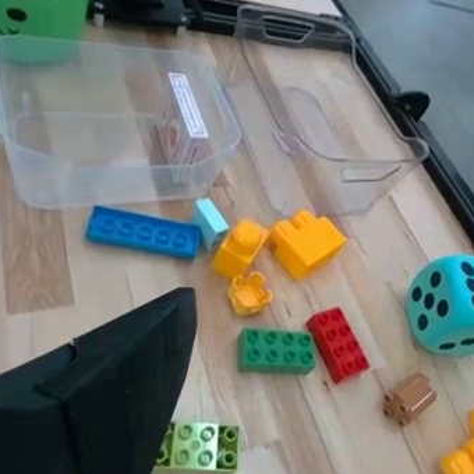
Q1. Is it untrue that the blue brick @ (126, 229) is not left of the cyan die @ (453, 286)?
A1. yes

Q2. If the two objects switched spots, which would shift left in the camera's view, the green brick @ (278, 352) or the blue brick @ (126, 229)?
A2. the green brick

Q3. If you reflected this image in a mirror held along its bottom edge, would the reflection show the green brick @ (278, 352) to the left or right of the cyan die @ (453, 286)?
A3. left

